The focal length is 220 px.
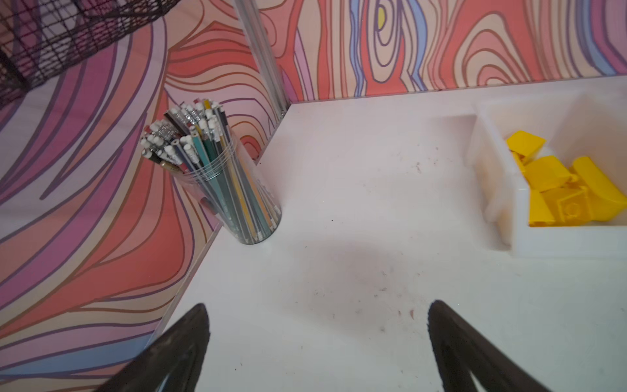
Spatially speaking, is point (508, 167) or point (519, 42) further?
point (519, 42)

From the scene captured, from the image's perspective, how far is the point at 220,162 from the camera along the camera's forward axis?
24.1 cm

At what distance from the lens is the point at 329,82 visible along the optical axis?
55.0 cm

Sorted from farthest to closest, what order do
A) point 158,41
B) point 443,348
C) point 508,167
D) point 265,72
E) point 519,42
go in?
point 265,72 → point 519,42 → point 158,41 → point 508,167 → point 443,348

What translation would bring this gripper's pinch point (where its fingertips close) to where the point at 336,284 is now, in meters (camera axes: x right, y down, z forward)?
(0.026, 0.056, 0.178)

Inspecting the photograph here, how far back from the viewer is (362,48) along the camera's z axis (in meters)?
0.475

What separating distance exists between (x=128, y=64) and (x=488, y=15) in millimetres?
573

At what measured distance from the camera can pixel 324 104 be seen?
1.764ft

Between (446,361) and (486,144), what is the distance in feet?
0.877

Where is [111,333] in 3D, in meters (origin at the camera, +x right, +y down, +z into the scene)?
(-0.276, 0.178, 0.295)

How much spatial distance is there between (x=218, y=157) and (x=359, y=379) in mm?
254

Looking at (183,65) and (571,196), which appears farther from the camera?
(183,65)

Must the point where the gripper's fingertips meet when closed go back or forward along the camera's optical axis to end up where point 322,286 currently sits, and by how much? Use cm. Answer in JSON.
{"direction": "forward", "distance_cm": 18.1}

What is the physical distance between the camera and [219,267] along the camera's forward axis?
1.085 ft

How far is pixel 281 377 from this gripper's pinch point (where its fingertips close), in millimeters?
191

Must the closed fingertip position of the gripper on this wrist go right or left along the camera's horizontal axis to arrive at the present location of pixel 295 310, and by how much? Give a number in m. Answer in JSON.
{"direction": "left", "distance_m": 0.024}

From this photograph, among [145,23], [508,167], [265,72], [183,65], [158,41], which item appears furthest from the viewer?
[265,72]

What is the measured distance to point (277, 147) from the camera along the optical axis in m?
0.479

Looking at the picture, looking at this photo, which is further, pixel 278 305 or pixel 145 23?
pixel 145 23

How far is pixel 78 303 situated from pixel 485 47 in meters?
0.731

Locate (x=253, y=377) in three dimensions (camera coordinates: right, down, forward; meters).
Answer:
(-0.067, 0.187, 0.236)

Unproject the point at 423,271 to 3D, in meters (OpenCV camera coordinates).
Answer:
(0.125, 0.086, 0.255)

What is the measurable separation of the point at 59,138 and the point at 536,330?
517 mm

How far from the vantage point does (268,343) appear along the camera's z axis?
0.252m

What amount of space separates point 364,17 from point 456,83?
0.760 feet

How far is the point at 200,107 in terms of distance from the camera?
231 mm

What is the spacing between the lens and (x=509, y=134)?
0.976 feet
